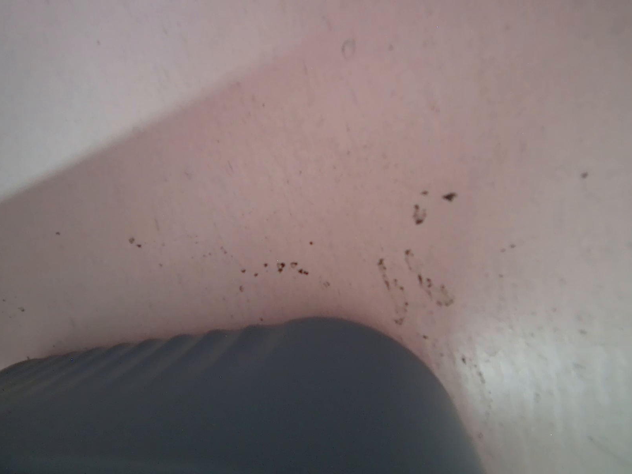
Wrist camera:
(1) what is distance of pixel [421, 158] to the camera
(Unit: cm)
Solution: 7.9 centimeters.
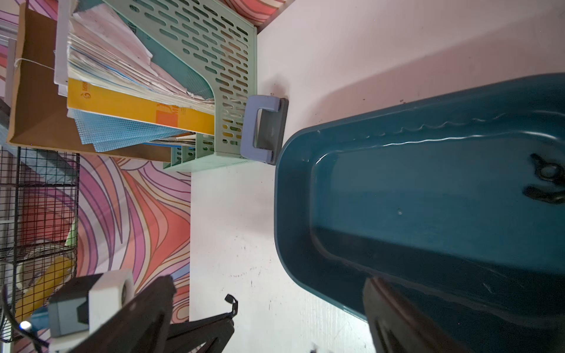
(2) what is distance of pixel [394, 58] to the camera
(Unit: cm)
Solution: 22.0 centimeters.
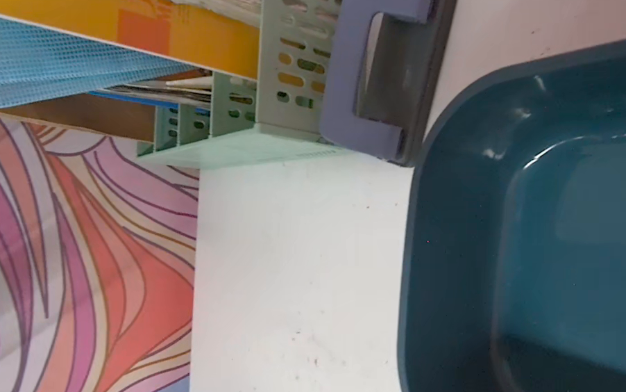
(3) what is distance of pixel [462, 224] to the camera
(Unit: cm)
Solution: 24.6 centimeters.
